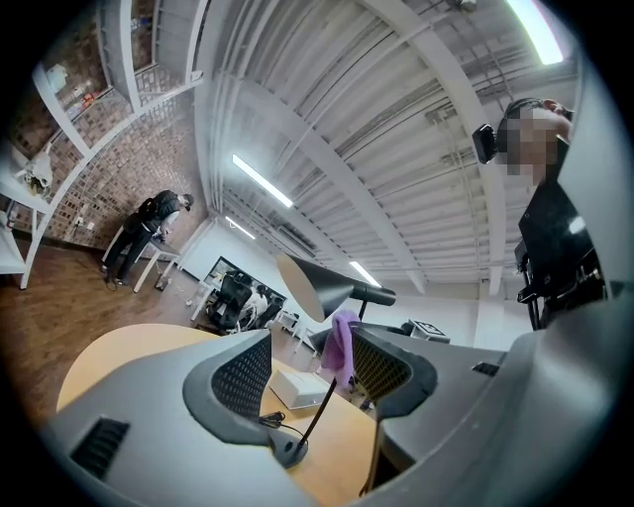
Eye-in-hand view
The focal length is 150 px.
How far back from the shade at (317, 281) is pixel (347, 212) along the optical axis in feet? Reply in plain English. Estimated 8 ft.
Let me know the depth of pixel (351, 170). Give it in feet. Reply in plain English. 6 ft.
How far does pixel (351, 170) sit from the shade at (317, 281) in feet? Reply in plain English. It's about 7 ft.
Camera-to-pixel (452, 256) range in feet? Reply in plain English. It's 7 ft away.
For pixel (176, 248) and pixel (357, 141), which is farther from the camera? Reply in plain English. Looks like pixel (176, 248).
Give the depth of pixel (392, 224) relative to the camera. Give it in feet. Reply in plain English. Roughly 8 ft from the viewpoint.
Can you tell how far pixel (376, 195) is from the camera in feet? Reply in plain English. Pixel (376, 195) sits about 7 ft away.
